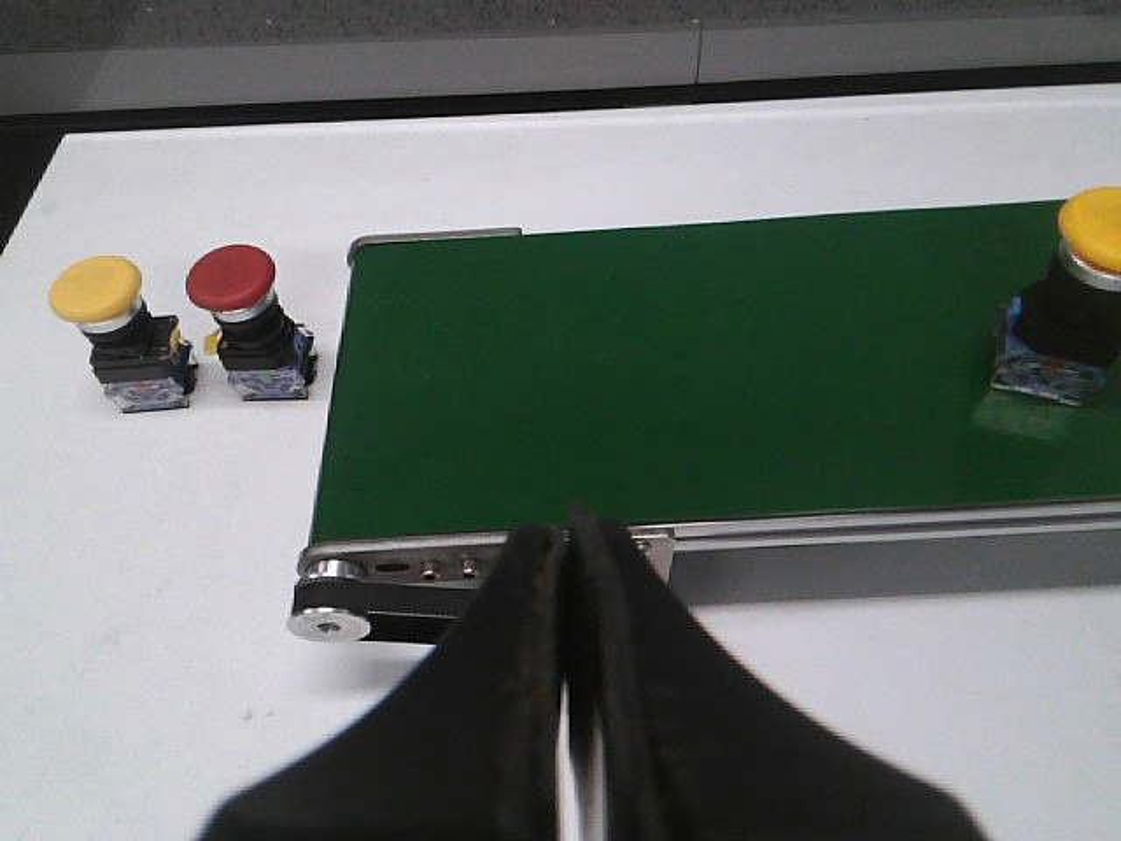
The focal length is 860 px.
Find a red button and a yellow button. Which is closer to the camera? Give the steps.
Red button: at (232, 279), depth ≈ 37.5 cm
Yellow button: at (1092, 214), depth ≈ 28.6 cm
Depths: 28.6 < 37.5
Answer: yellow button
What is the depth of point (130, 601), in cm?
36.7
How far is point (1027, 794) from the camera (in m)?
0.305
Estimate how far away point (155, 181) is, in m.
0.536
